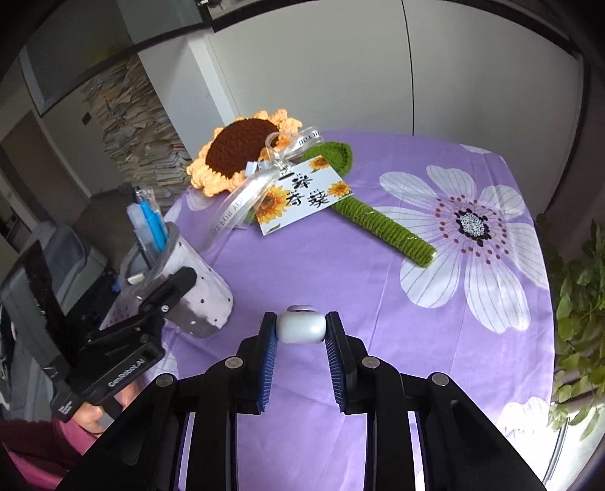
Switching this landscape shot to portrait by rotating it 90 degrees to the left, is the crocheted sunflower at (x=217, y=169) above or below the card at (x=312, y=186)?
below
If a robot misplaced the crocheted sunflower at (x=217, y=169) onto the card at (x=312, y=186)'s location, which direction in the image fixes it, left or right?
left
